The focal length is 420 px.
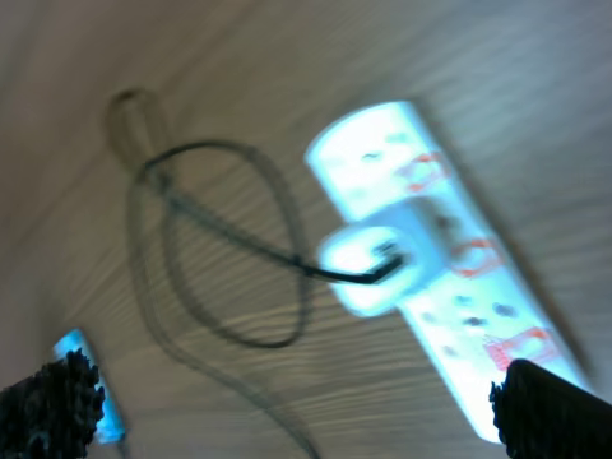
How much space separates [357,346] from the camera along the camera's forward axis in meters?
0.307

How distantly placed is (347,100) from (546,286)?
6.33 inches

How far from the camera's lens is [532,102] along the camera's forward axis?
8.29 inches

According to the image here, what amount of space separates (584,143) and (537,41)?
0.056 m

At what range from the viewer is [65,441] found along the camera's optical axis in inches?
3.25

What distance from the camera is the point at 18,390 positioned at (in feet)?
0.236

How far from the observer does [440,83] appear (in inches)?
9.16

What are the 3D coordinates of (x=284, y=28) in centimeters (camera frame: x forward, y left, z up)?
(27.9, 1.4, 13.6)

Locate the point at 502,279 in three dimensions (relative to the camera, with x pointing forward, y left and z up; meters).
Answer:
(0.219, -0.104, -0.027)

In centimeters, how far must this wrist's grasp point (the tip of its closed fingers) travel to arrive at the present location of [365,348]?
22.0

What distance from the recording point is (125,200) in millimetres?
426

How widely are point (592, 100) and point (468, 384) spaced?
0.534ft

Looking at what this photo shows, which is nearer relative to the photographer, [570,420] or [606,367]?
[570,420]

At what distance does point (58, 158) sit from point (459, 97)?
454 mm

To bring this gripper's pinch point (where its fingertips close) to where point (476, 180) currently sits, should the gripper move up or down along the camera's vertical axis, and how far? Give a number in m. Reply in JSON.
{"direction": "up", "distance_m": 0.062}

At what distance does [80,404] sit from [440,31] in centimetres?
23.6

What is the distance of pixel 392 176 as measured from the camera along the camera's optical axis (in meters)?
0.235

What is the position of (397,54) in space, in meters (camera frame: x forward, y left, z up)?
(0.242, -0.054, 0.103)

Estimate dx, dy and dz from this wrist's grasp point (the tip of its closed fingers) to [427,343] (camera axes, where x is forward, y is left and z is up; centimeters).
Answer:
(15.2, -7.3, -3.4)

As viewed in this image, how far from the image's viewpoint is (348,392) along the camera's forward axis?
322mm

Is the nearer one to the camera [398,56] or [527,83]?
[527,83]

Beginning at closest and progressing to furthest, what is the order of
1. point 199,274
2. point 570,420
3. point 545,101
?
point 570,420
point 545,101
point 199,274

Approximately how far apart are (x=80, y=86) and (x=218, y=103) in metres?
0.196

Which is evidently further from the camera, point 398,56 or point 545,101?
point 398,56

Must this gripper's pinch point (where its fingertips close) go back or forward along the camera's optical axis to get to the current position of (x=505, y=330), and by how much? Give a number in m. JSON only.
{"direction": "forward", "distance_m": 0.125}

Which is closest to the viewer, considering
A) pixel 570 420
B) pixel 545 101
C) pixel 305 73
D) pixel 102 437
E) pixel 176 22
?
pixel 570 420

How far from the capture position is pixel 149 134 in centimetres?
38.0
